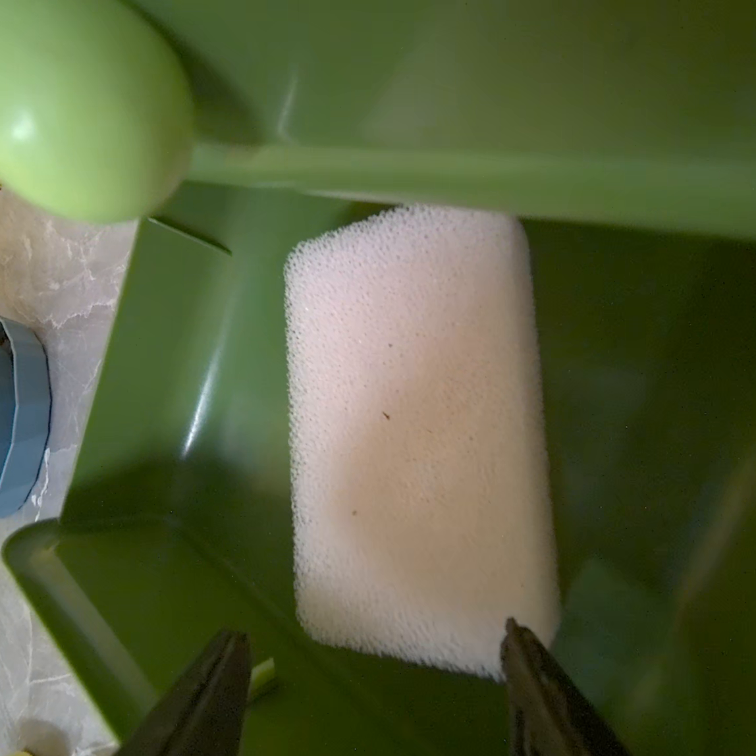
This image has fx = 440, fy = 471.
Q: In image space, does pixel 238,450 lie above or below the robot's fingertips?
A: above
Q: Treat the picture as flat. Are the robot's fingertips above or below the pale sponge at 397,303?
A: below
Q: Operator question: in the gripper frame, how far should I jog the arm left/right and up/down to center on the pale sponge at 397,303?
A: right by 0.9cm, up by 5.3cm
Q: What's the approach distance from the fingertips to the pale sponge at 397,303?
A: 6.6cm
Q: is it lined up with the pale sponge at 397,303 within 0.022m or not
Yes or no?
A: no
